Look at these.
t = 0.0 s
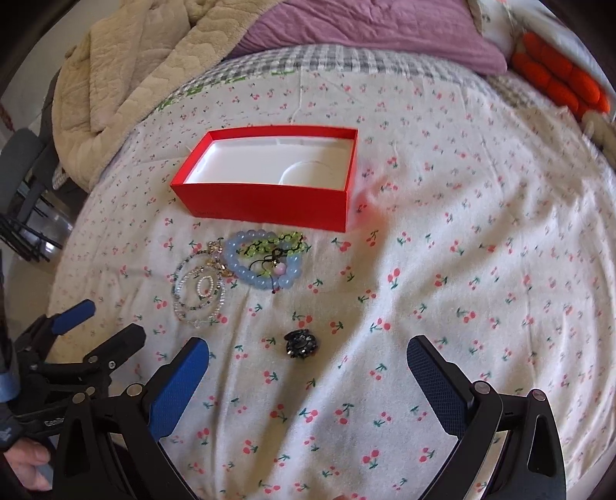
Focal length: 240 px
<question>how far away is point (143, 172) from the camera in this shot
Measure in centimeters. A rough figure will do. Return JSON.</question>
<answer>{"answer_cm": 31}</answer>
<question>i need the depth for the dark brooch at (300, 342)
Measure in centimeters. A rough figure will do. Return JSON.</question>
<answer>{"answer_cm": 17}</answer>
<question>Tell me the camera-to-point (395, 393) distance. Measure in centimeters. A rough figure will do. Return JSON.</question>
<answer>{"answer_cm": 15}</answer>
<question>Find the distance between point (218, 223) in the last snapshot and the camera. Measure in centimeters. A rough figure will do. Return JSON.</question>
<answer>{"answer_cm": 24}</answer>
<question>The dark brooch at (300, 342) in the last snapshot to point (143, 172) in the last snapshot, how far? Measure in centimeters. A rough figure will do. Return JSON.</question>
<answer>{"answer_cm": 38}</answer>
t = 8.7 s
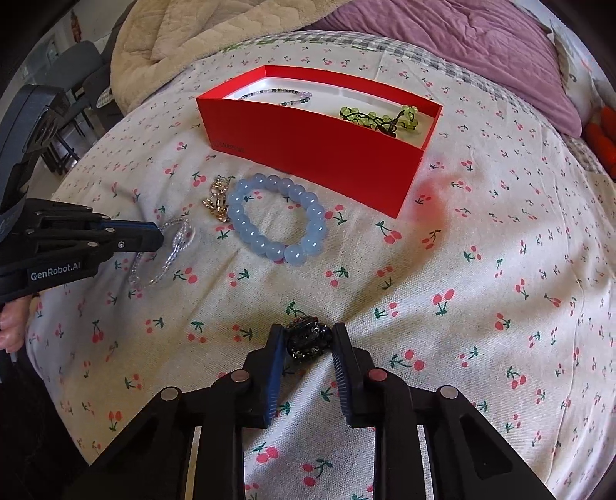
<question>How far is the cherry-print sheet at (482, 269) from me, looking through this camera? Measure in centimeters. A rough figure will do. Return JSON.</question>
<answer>{"answer_cm": 12}</answer>
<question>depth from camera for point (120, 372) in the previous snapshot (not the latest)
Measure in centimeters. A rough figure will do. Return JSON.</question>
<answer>{"answer_cm": 18}</answer>
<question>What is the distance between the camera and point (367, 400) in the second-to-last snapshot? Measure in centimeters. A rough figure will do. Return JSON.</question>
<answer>{"answer_cm": 15}</answer>
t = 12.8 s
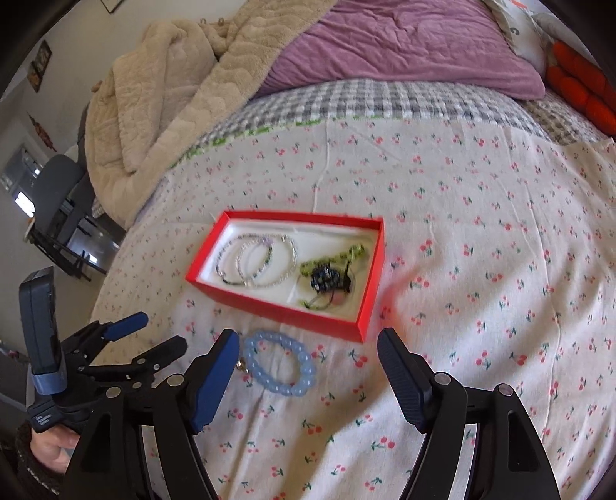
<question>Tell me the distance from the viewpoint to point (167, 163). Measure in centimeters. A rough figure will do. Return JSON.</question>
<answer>{"answer_cm": 47}</answer>
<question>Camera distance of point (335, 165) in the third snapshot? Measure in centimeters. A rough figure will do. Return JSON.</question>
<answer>{"answer_cm": 32}</answer>
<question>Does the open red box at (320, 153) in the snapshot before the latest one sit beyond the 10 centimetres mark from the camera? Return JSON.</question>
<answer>{"answer": true}</answer>
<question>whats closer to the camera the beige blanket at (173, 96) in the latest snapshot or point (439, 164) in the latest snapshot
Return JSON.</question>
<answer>{"answer": "point (439, 164) in the latest snapshot"}</answer>
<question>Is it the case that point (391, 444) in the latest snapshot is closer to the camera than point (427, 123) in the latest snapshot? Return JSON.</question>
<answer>{"answer": true}</answer>
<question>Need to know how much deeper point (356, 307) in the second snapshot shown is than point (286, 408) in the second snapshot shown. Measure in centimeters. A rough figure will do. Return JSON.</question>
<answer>{"answer_cm": 3}</answer>
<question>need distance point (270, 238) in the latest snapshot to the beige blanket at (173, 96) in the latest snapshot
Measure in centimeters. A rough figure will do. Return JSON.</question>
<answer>{"answer_cm": 73}</answer>
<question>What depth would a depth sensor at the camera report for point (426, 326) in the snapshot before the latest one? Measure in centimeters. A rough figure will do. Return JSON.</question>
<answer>{"answer_cm": 11}</answer>
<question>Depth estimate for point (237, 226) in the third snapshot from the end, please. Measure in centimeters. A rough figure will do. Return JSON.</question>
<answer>{"answer_cm": 24}</answer>
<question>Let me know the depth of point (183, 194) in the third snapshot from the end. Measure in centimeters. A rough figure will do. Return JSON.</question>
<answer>{"answer_cm": 21}</answer>
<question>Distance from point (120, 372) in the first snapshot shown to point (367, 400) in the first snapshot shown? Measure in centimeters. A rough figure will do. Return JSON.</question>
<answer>{"answer_cm": 25}</answer>
